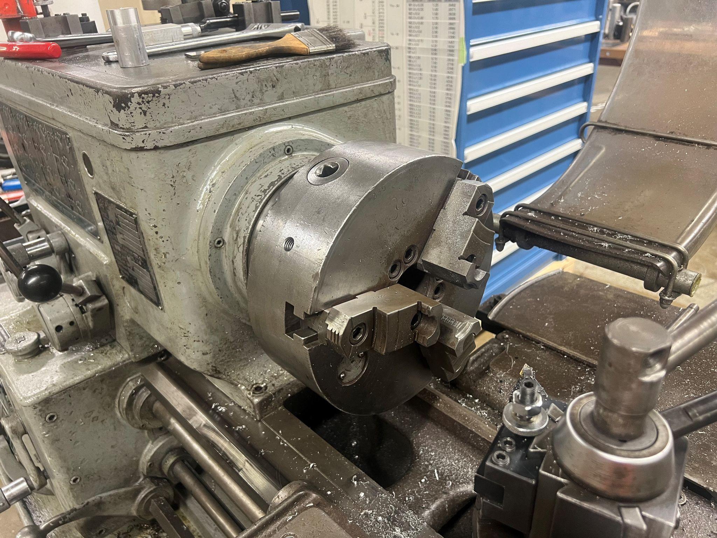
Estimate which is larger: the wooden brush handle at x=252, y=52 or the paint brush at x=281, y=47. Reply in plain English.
The paint brush is bigger in reality.
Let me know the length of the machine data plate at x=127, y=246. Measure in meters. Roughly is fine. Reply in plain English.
Roughly 0.16 metres.
